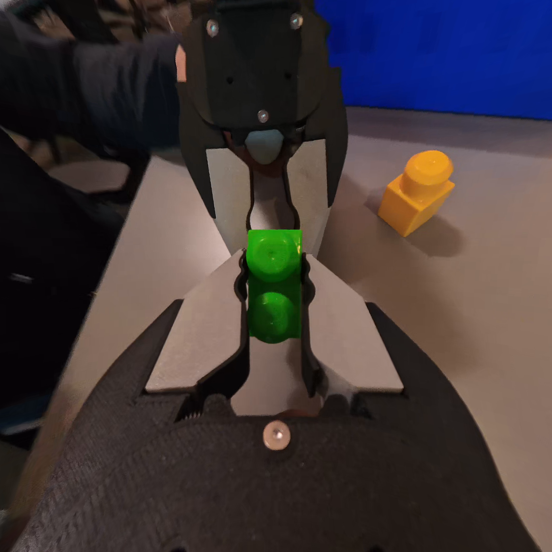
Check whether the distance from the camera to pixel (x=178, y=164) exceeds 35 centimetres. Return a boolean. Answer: False
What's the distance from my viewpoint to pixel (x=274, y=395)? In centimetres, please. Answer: Roughly 17.4 centimetres
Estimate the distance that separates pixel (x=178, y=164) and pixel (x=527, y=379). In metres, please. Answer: Roughly 0.367 metres
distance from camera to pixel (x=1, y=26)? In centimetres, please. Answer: Roughly 22.0 centimetres
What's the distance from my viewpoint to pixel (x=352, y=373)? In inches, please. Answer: Roughly 2.6 inches
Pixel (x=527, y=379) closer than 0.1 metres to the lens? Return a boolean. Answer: False
